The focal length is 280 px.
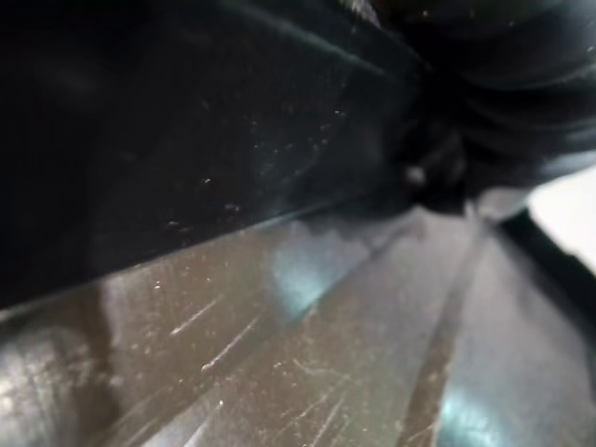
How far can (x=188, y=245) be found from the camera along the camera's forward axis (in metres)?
0.052

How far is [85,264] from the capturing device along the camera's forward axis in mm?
40

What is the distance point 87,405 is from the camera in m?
0.065

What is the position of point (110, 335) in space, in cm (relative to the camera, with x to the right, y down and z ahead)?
(-2.9, 1.5, 4.1)

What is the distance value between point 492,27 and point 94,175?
93 millimetres

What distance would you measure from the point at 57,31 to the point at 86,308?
1.84 inches

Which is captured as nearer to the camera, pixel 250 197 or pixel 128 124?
pixel 128 124

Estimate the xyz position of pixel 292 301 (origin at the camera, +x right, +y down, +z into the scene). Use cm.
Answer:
(-0.3, 1.6, 6.5)

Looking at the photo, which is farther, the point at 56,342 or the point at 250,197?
the point at 250,197

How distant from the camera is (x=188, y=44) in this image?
0.032 metres

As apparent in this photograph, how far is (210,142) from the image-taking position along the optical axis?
0.042 meters

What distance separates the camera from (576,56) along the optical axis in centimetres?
6.9

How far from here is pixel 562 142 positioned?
0.068 metres

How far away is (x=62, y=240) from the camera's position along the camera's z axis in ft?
0.120

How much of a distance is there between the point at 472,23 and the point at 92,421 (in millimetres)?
127

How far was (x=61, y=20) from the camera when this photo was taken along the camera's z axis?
4.7cm

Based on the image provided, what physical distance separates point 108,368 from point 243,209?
0.182ft

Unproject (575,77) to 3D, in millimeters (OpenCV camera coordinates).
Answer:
(69, -39, 71)
